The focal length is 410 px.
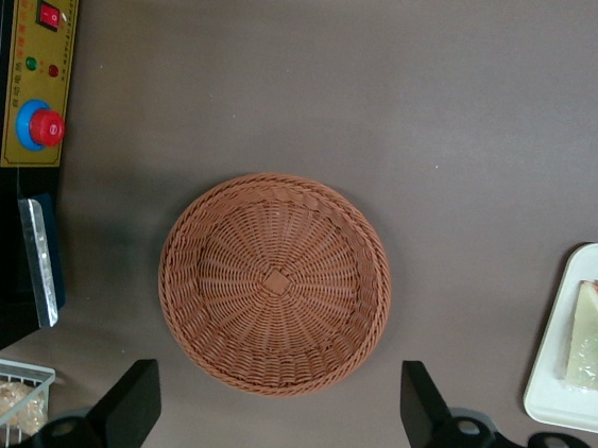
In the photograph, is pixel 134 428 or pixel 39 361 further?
pixel 39 361

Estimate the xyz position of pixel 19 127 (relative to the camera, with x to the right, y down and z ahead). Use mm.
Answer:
(-305, -105, 463)

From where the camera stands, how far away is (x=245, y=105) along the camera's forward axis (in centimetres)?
53.4

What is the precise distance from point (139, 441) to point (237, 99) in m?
0.462

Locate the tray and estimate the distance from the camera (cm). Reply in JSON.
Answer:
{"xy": [566, 398], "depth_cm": 55.5}

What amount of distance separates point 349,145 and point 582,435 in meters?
0.530

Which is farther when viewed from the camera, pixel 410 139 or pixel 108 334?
pixel 108 334

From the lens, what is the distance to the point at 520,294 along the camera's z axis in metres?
0.540

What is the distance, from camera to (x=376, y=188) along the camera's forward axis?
1.754 feet

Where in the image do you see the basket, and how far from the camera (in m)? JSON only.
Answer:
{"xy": [275, 282], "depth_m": 0.556}

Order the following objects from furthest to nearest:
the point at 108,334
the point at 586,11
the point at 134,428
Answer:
the point at 108,334
the point at 586,11
the point at 134,428

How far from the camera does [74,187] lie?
0.575 m

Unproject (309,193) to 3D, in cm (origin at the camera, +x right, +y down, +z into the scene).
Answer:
(1.3, -3.6, 48.9)

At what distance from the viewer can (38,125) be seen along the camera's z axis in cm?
47.7

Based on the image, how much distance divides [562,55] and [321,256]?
0.382m

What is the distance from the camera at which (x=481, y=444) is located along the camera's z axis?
0.312 feet

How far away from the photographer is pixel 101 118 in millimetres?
555

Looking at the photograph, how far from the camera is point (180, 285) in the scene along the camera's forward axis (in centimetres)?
54.7

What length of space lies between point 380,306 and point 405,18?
0.351 metres
